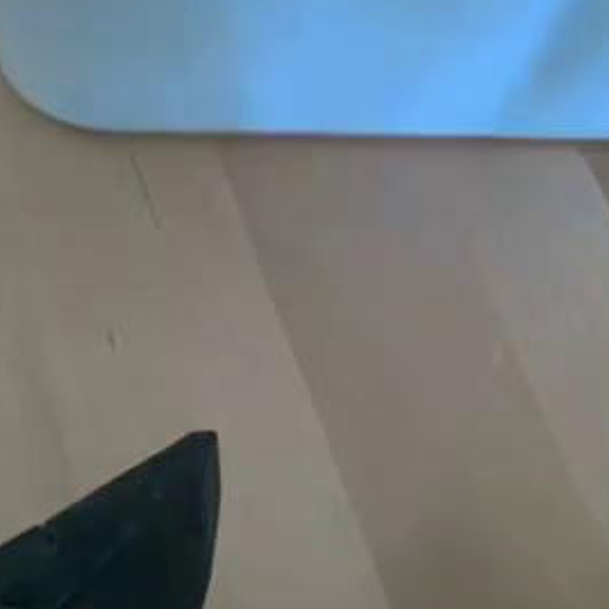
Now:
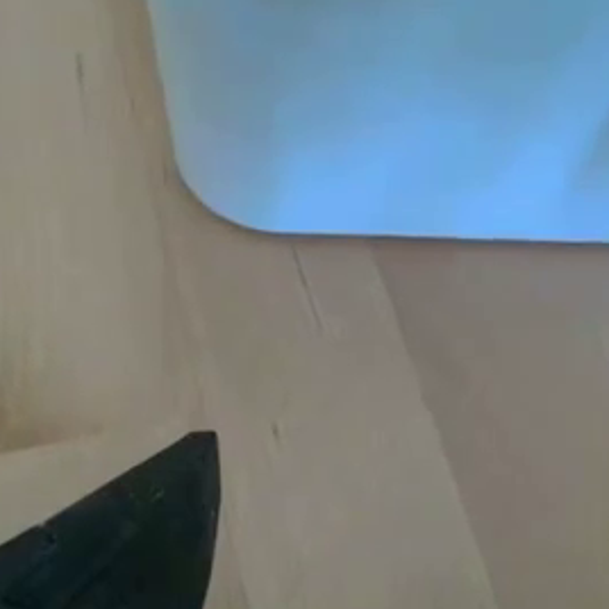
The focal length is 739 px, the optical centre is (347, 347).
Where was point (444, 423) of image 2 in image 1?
[295, 326]
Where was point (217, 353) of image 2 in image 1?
[44, 261]
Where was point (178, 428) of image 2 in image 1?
[1, 342]
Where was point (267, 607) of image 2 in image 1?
hidden
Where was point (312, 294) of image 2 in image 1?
[151, 196]
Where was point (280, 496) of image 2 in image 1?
[118, 408]
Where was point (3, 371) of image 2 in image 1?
out of view
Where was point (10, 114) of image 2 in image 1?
out of view
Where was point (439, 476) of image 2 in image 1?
[290, 379]
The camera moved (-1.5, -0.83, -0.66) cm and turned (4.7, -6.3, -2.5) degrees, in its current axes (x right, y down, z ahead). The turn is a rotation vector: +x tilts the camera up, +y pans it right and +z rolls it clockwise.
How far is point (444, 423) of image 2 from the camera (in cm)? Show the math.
Same point in image 1: (295, 326)
Lens distortion: small
Without the rotation = (295, 326) rotated by (-4.7, 6.3, 2.5) degrees = (376, 386)
Shift in x = 376 - 444 = -68 px
Pixels from centre = 376 - 347 = 29 px
Depth = (focal length * move right - pixels from centre * move ahead) / shift = (739 * (-1.5) - 29 * (-0.66)) / (-68) = (-1108.5 - (-19.14)) / (-68) = -1089.36 / (-68) = 16.0 cm
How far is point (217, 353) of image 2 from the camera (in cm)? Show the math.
Same point in image 1: (44, 261)
Lens distortion: small
Without the rotation = (44, 261) rotated by (-4.7, 6.3, 2.5) degrees = (139, 313)
Shift in x = 139 - 217 = -78 px
Pixels from centre = 139 - 347 = -208 px
Depth = (focal length * move right - pixels from centre * move ahead) / shift = (739 * (-1.5) - (-208) * (-0.66)) / (-78) = (-1108.5 - 137.28) / (-78) = -1245.78 / (-78) = 16.0 cm
